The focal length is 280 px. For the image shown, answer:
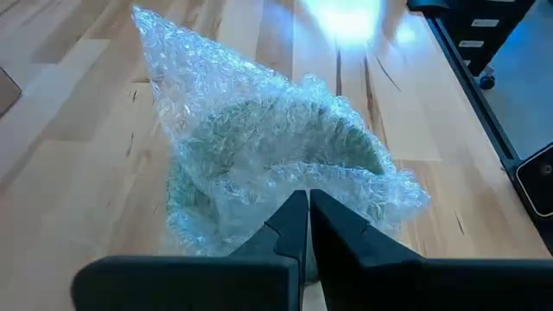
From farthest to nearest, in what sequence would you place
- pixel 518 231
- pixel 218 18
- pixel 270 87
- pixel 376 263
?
pixel 218 18, pixel 518 231, pixel 270 87, pixel 376 263

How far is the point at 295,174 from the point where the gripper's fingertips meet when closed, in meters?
0.014

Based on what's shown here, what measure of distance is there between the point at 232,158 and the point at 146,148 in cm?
14.1

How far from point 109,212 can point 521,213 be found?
29.7 centimetres

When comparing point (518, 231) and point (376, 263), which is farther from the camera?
point (518, 231)

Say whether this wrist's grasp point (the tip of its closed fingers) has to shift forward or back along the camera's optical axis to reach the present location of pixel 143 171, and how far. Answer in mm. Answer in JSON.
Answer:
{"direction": "forward", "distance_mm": 109}

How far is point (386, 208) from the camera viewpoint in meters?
0.108

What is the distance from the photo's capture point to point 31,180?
0.698 ft

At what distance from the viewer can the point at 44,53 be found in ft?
1.008

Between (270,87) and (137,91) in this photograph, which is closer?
(270,87)

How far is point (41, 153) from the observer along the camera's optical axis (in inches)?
8.97

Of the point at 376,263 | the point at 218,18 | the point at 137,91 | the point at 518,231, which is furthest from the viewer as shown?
the point at 218,18

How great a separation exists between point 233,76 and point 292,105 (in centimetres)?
3.2

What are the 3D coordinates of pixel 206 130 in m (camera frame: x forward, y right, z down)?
(0.123, -0.032, -0.013)

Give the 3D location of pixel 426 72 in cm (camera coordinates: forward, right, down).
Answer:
(30.2, 16.0, -9.4)

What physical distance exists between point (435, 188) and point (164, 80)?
0.662 feet

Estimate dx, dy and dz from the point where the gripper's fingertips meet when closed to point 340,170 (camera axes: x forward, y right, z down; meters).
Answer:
(0.004, 0.015, -0.014)

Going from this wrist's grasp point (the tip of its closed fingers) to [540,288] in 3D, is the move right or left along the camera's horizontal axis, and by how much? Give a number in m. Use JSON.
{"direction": "right", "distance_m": 0.023}

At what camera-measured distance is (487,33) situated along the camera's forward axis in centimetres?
50.9

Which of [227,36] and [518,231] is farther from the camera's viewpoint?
[227,36]

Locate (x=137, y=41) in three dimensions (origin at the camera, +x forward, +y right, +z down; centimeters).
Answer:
(32.4, -16.4, -13.7)

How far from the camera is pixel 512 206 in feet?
0.669

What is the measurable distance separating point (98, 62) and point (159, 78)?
228mm

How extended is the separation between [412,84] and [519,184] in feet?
0.430

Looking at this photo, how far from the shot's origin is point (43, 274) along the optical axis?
17.4 centimetres

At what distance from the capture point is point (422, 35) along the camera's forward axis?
349 mm

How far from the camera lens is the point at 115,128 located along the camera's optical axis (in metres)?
0.245
